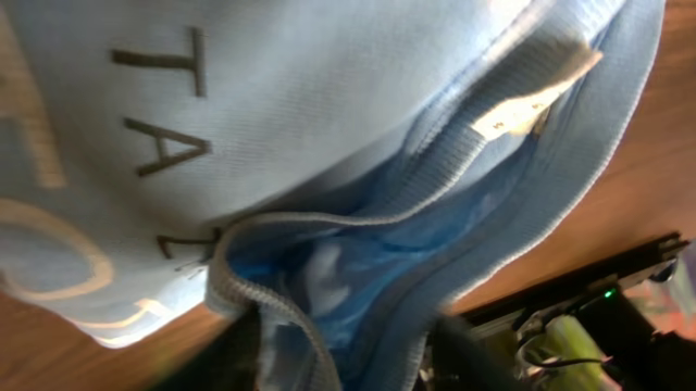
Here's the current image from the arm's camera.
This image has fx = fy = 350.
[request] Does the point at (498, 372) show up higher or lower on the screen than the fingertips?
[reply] Lower
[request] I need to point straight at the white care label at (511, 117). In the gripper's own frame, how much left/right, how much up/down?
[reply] Right 3.9 centimeters / up 5.3 centimeters
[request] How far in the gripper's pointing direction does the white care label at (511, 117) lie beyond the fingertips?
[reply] Roughly 1.0 centimeters
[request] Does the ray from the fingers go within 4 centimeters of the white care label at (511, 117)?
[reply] No
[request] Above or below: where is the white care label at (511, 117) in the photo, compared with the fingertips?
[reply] Above
